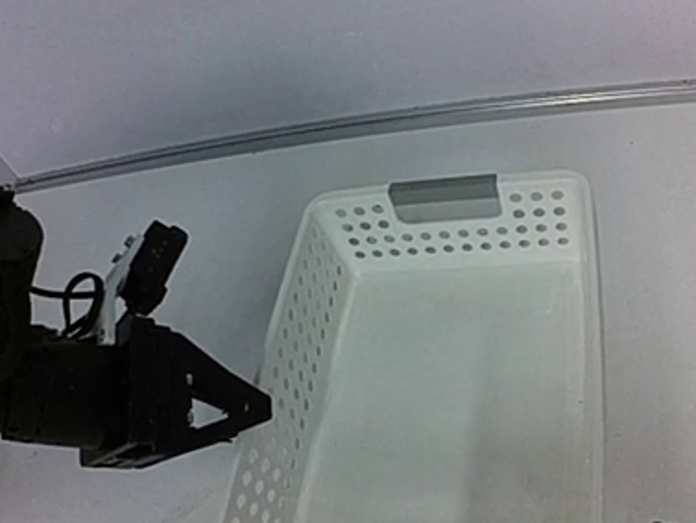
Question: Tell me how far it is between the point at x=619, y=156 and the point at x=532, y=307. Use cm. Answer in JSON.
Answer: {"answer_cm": 17}

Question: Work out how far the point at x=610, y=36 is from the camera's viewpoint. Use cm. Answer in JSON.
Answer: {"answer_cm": 55}

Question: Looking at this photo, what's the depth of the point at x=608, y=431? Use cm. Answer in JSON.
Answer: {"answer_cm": 37}

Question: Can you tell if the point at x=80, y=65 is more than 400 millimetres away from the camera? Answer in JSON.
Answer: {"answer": true}

